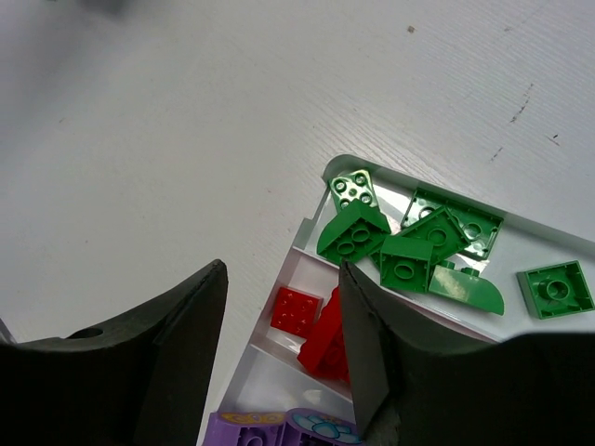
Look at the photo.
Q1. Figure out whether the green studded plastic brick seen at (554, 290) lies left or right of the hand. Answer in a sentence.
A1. Relative to my fingers, the green studded plastic brick seen at (554, 290) is on my right.

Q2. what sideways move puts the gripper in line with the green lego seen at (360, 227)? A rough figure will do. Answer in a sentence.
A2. I need to move sideways to line up with the green lego seen at (360, 227), and the move is 0.05 meters to the right.

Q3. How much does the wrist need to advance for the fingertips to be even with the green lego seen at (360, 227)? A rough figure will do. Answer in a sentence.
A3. In the gripper's forward direction, the gap from the tips to the green lego seen at (360, 227) measures 0.08 meters.

